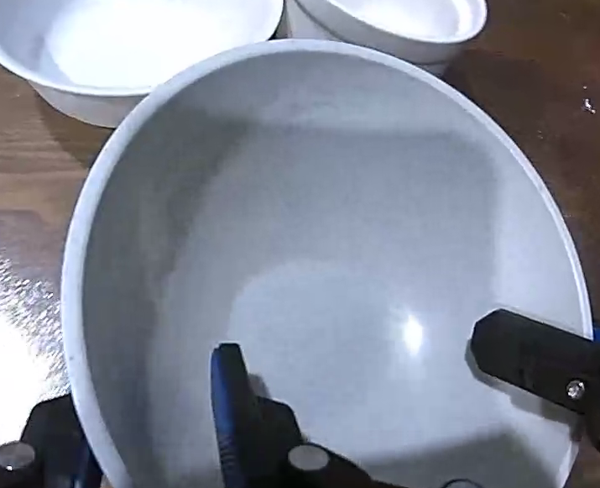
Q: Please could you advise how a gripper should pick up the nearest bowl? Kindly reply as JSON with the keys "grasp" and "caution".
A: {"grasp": "Pinch the rim with one finger inside the bowl and the other outside", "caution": "Lift slowly and avoid knocking anything nearby"}
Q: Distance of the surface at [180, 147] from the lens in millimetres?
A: 128 mm.
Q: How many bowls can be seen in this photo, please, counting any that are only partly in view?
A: There are three bowls in view.
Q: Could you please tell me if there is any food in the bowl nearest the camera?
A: No, there isn't.
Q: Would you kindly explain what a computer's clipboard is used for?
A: It temporarily holds copied or cut content so that it can be pasted elsewhere.
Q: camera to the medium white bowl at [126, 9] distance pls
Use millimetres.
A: 209 mm.
